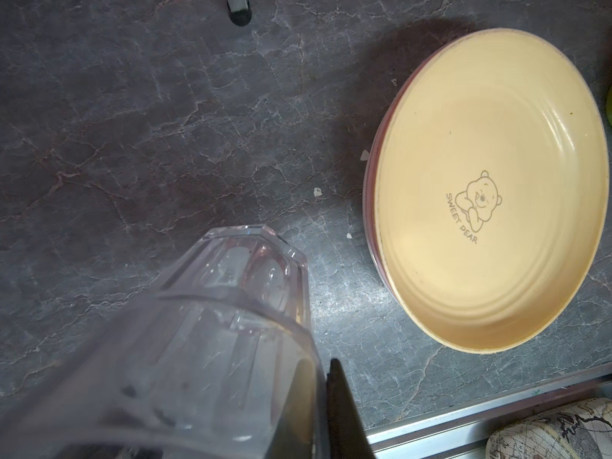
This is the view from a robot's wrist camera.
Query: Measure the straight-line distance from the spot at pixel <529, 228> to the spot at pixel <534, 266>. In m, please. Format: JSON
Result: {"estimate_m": 0.030}
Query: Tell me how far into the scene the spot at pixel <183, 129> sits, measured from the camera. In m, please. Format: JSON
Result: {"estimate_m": 0.196}
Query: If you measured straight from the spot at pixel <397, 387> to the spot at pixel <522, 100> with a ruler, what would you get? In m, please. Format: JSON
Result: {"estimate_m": 0.246}
